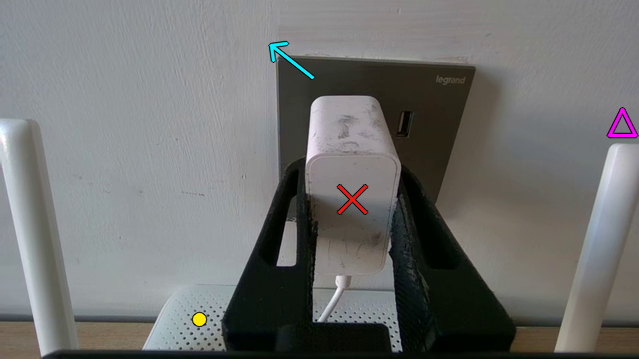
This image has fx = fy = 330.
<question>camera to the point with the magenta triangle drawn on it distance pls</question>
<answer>I'd estimate 17.4 cm.</answer>
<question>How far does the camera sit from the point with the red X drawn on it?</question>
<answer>That's 10.9 cm.</answer>
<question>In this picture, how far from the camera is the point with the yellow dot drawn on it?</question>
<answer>The camera is 20.8 cm from the point with the yellow dot drawn on it.</answer>
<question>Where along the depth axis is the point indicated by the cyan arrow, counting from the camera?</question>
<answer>Depth: 15.2 cm.</answer>
